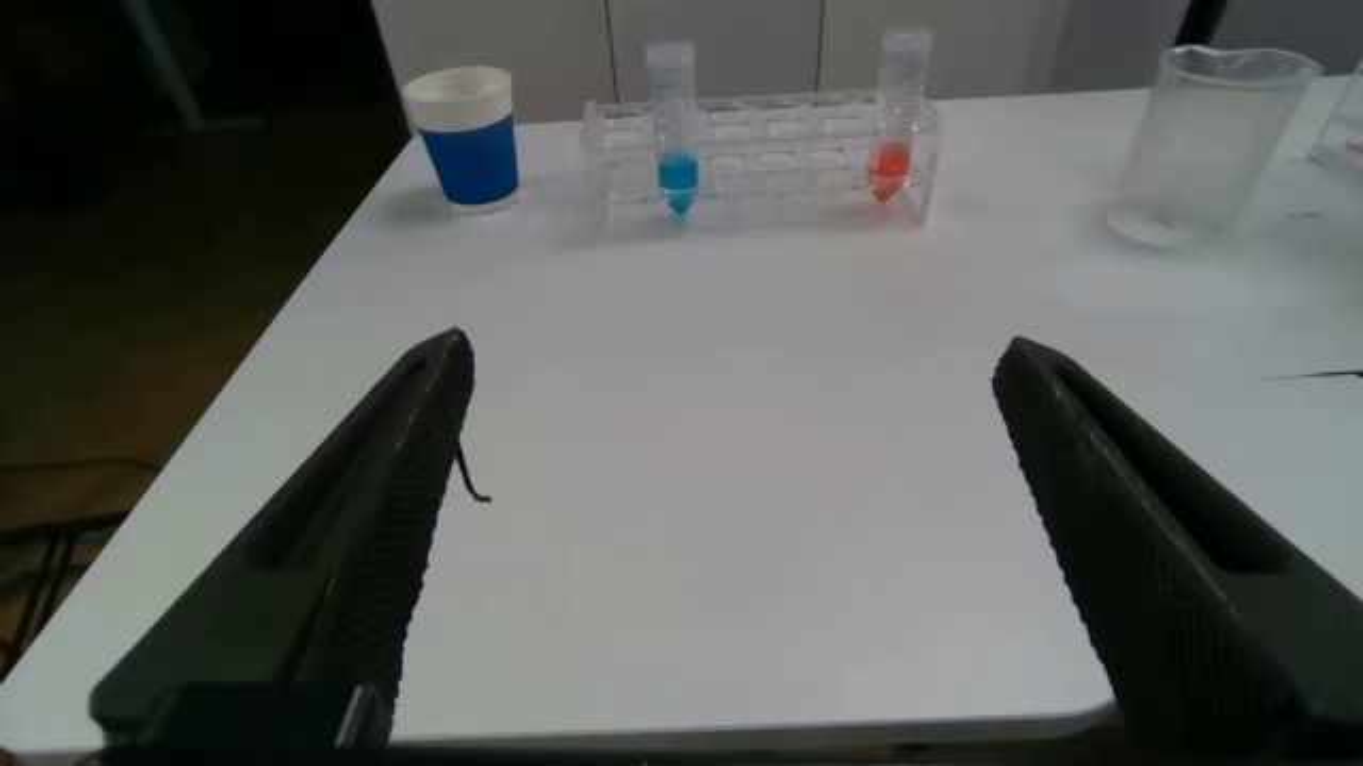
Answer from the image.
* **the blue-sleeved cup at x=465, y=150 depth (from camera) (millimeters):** 499
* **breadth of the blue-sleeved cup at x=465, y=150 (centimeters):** 6
